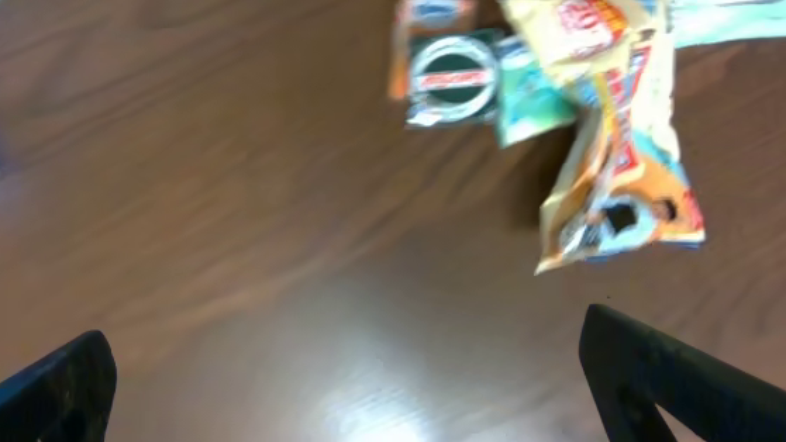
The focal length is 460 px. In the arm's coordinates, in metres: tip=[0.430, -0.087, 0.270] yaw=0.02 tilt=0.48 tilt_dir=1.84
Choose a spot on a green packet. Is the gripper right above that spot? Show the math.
Green packet: at (538, 111)
Spot straight below the gripper: (378, 246)
Error right in the picture ≈ 0.116 m
Error up in the picture ≈ 0.101 m
Picture right, in the arm's axes = (cos(yaw), sin(yaw)) = (cos(0.02), sin(0.02)) = (1.000, 0.020)
Picture up, in the arm's axes = (-sin(yaw), cos(yaw)) = (-0.020, 1.000)
Move = error right * picture right + error up * picture up = 0.116 * (1.000, 0.020) + 0.101 * (-0.020, 1.000) = (0.114, 0.103) m
New position = tip + move = (0.430, -0.087) + (0.114, 0.103) = (0.544, 0.016) m
Length of the move = sqrt(0.114^2 + 0.103^2) = 0.154 m
Lined up (within 0.02 m)? 0.154 >= 0.02, so no
